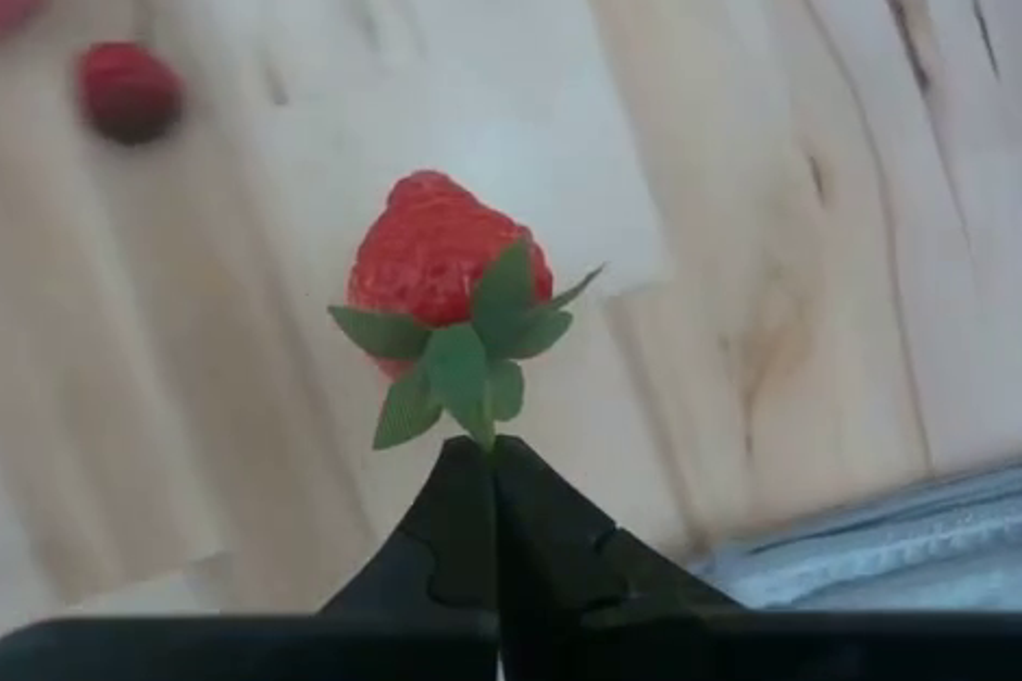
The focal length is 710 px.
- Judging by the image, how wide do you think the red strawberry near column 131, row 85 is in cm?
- Approx. 2.2 cm
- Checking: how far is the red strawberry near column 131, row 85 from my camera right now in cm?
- Approx. 15.5 cm
